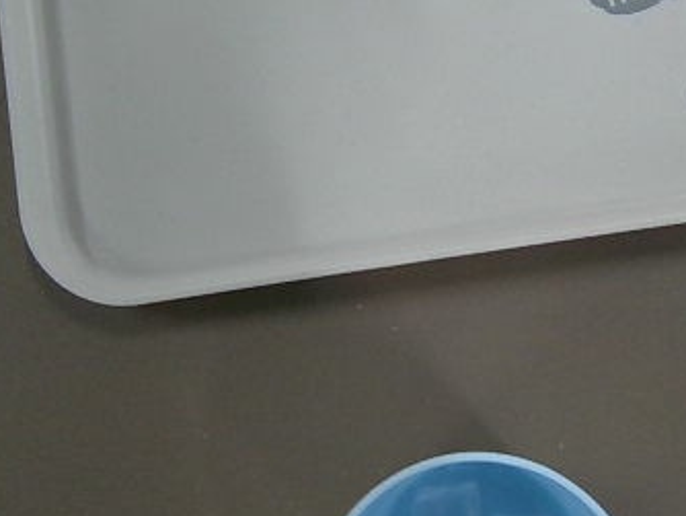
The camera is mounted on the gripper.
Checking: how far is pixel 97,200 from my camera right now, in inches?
approx. 12.7 inches

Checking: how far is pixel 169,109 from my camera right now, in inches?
approx. 12.7 inches

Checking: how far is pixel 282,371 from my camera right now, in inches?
approx. 12.2 inches

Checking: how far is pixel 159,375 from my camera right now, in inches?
approx. 12.4 inches

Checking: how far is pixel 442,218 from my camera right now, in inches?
approx. 12.1 inches

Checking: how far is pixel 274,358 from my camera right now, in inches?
approx. 12.2 inches

